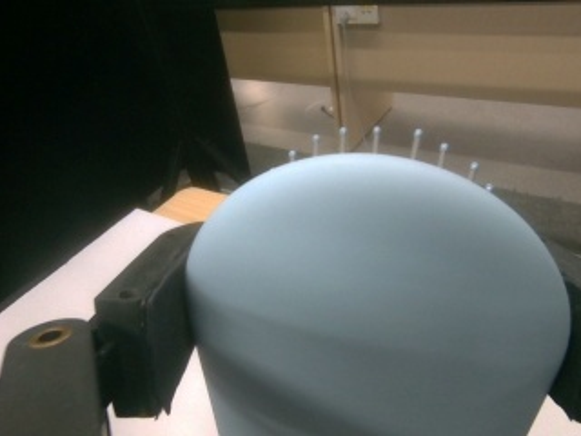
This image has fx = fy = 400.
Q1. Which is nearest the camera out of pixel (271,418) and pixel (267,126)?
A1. pixel (271,418)

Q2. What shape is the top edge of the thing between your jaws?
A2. Its top edge is a smooth, rounded curve.

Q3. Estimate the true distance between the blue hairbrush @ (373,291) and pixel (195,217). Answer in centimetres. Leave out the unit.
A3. 55.6

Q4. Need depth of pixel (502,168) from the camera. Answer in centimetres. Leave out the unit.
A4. 169.7

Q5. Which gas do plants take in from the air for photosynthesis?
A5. Carbon dioxide

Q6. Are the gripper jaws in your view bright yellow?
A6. No, they're black.

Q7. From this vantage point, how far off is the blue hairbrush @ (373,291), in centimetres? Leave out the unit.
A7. 6.7

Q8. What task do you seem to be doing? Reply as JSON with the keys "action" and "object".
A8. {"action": "gripping", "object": "hairbrush"}

